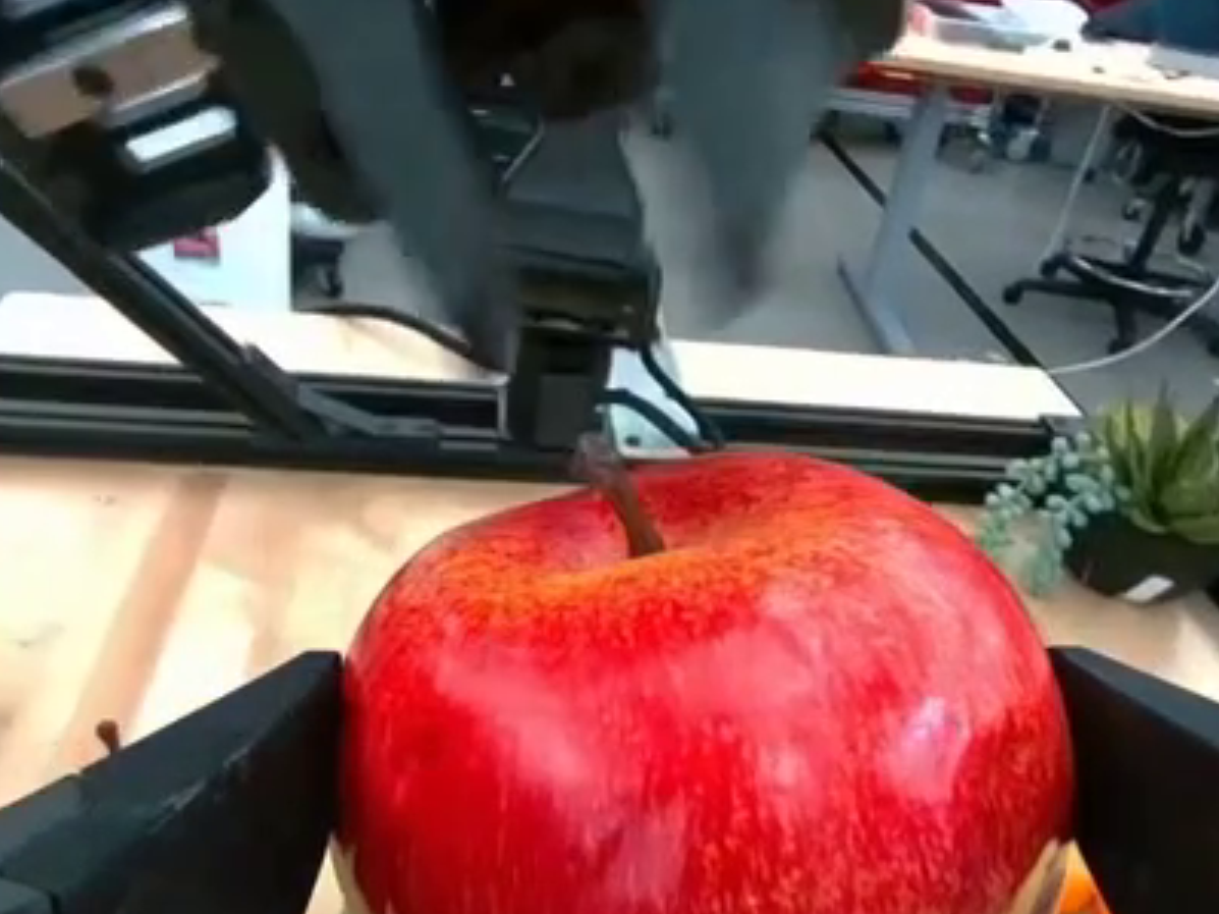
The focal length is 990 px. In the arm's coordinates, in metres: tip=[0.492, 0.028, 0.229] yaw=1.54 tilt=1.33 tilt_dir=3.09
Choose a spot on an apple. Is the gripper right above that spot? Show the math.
Apple: pixel (707, 756)
Going straight down, the gripper lands at: (689, 685)
Gap right in the picture: about -0.003 m
Gap up in the picture: about -0.027 m
Picture right, in the arm's axes = (cos(yaw), sin(yaw)) = (cos(1.54), sin(1.54)) = (0.031, 1.000)
Picture up, in the arm's axes = (-sin(yaw), cos(yaw)) = (-1.000, 0.031)
Move = gap right * picture right + gap up * picture up = -0.003 * (0.031, 1.000) + (-0.027) * (-1.000, 0.031) = (0.027, -0.004) m
Goal = tip + move = (0.492, 0.028) + (0.027, -0.004) = (0.519, 0.024) m
Length of the move = sqrt(0.027^2 + (-0.004)^2) = 0.027 m
Lined up (within 0.02 m)? 0.027 >= 0.02, so no
